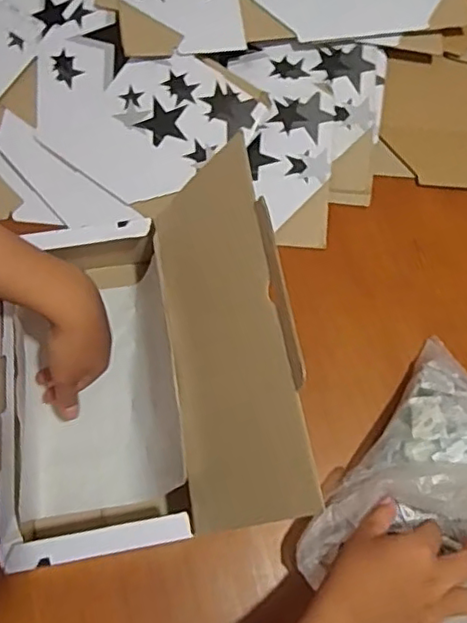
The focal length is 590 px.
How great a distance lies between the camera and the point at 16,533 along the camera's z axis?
459mm

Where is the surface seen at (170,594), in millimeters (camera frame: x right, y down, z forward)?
(-56, 246, 547)

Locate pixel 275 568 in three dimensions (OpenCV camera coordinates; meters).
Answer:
(0.036, 0.223, 0.550)

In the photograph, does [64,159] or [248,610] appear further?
[64,159]

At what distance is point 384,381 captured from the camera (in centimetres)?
62.7

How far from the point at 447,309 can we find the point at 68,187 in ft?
1.466

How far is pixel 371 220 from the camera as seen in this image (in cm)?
68.3

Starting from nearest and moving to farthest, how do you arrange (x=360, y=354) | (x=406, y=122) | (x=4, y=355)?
(x=4, y=355) < (x=360, y=354) < (x=406, y=122)

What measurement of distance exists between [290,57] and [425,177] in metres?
0.219

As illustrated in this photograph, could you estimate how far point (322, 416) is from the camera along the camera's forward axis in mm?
617

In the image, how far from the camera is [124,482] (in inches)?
22.23

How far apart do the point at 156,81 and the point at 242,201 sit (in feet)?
1.012

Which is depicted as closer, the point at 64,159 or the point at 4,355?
the point at 4,355

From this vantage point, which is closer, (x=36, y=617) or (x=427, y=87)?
(x=36, y=617)

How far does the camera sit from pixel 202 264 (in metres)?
0.476

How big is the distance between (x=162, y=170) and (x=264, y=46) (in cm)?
20.3

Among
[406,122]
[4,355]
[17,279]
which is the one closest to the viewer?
[17,279]

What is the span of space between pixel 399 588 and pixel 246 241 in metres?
0.280

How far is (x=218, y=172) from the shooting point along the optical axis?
46.8cm

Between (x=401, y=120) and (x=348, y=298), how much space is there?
0.771 ft

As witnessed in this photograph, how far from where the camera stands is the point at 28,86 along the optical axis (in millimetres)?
689

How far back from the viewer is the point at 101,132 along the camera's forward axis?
67.3cm

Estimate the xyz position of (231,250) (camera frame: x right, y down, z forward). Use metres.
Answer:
(-0.002, -0.047, 0.447)
